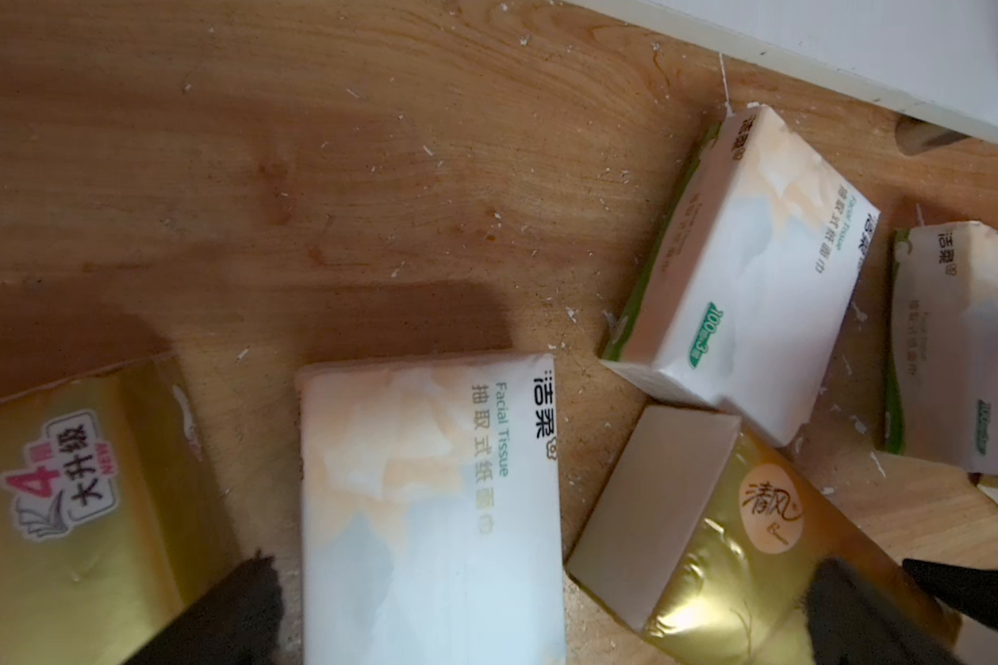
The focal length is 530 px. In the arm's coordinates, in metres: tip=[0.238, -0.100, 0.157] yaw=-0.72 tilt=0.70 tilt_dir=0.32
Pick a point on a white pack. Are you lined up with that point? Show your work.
White pack: pixel (426, 547)
Going straight down, the gripper lands at: (430, 478)
Gap right in the image ≈ -0.001 m
Gap up in the image ≈ -0.021 m
Image right, in the arm's axes = (cos(yaw), sin(yaw)) = (cos(-0.72), sin(-0.72)) = (0.752, -0.659)
Image up, in the arm's axes = (-sin(yaw), cos(yaw)) = (0.659, 0.752)
Move = gap right × image right + gap up × image up = -0.001 × (0.752, -0.659) + (-0.021) × (0.659, 0.752) = (-0.015, -0.015) m
Target = tip + move = (0.238, -0.100) + (-0.015, -0.015) = (0.223, -0.115) m
Length of the move = √((-0.015)² + (-0.015)²) = 0.021 m
Lined up (within 0.02 m)? 0.021 ≥ 0.02, so no
